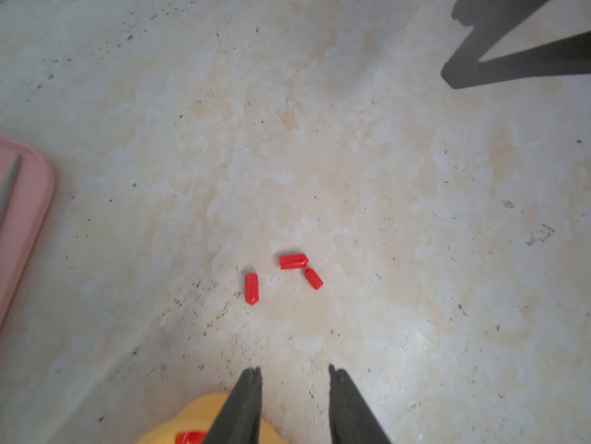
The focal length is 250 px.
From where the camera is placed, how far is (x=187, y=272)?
19.8 cm

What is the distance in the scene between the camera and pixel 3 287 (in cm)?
18.0

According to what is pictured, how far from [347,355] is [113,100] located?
28.9cm

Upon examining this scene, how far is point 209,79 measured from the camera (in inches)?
9.09

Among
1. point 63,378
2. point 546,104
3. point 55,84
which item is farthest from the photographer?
point 546,104

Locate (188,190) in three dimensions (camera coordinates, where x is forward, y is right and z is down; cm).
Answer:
(21.0, -9.2, -2.5)

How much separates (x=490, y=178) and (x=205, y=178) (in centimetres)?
25.9

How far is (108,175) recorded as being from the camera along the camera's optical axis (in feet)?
0.676

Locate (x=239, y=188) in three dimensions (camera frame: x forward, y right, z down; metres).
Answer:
(0.215, -0.049, -0.027)

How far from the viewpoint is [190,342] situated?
188mm

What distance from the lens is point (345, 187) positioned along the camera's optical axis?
224 millimetres

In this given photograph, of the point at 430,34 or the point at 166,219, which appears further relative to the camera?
the point at 430,34

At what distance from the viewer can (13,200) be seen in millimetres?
190

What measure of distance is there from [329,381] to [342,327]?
40 mm

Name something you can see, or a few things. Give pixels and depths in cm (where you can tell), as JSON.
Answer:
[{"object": "bare beige table", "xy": [422, 192], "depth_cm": 23.0}, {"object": "yellow storage box", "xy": [188, 417]}]

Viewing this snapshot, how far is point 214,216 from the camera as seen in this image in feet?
0.683

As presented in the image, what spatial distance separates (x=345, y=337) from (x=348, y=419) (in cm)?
14.3

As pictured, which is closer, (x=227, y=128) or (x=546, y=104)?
(x=227, y=128)
